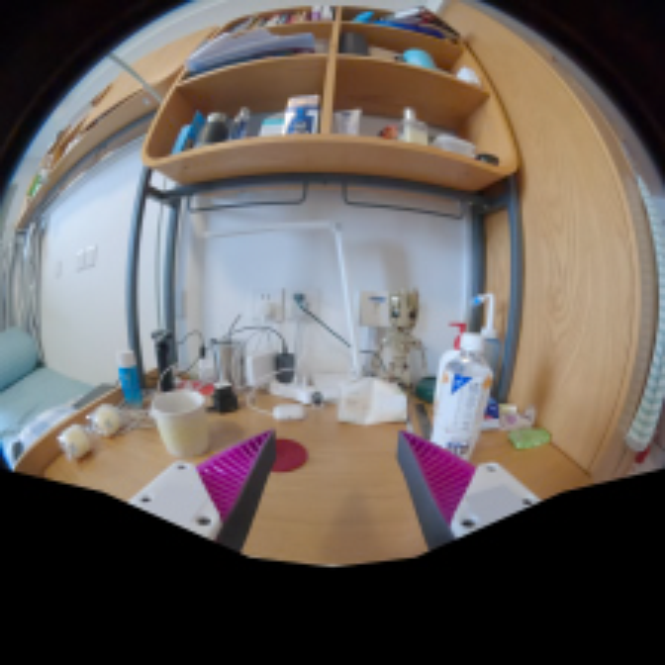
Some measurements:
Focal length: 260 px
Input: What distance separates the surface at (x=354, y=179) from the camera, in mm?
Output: Roughly 488 millimetres from the viewpoint.
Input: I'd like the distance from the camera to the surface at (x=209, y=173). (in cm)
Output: Roughly 44.2 centimetres.
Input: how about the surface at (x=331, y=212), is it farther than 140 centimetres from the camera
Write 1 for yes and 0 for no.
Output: 0
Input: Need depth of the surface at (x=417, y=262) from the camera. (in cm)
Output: The depth is 64.7 centimetres.
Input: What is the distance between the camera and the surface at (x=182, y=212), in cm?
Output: The surface at (x=182, y=212) sits about 60.5 centimetres away.
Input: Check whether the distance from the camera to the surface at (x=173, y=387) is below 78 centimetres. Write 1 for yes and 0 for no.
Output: 1
